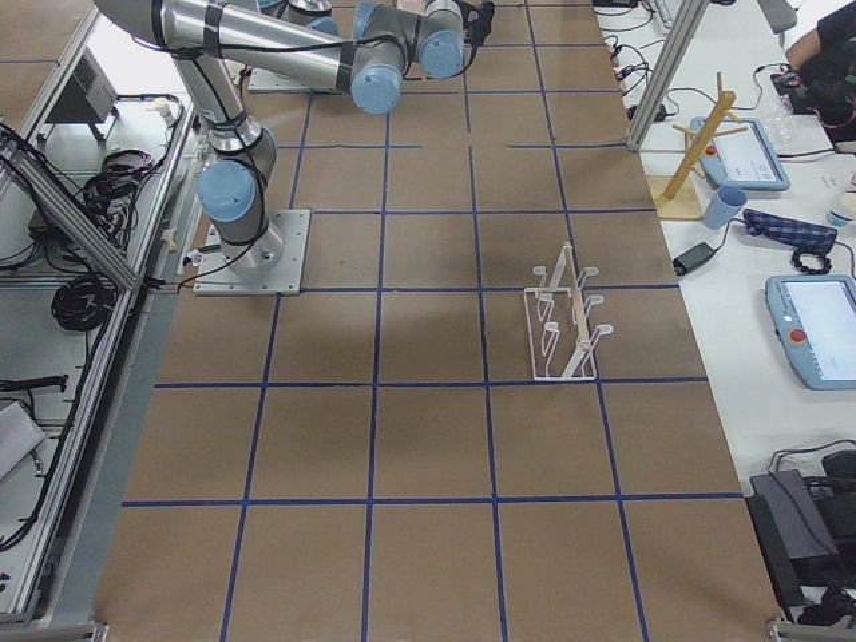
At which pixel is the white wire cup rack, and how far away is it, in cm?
(562, 339), 110.9 cm
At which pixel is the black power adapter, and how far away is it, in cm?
(704, 252), 130.0 cm
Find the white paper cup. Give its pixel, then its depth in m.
(839, 220), 1.327 m
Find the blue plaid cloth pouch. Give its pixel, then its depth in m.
(779, 230), 1.306 m
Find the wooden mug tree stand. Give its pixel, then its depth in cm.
(678, 199), 139.6 cm
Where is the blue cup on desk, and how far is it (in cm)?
(728, 199), 130.9 cm
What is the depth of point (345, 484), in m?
0.960
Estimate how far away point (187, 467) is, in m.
0.979
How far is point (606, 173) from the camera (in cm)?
136.1
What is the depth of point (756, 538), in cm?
90.4
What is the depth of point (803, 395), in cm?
112.2
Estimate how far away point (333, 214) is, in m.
1.300
